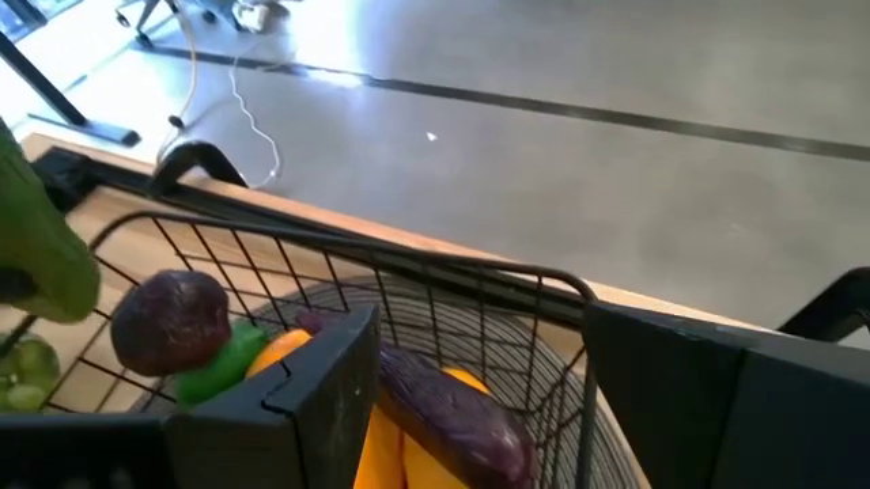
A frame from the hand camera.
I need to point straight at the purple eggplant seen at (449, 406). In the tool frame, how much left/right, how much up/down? left 0.8 cm, down 9.3 cm
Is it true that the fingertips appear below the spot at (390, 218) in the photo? yes
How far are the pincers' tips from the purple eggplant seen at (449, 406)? 12.1 cm
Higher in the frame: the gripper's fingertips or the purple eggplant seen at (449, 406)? the gripper's fingertips
